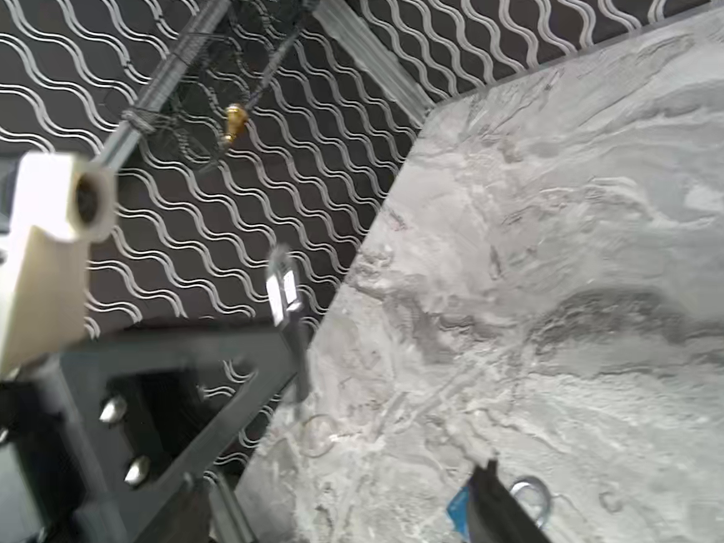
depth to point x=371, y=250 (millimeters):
699
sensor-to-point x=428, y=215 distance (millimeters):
627
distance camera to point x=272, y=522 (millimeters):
541
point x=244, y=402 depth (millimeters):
149
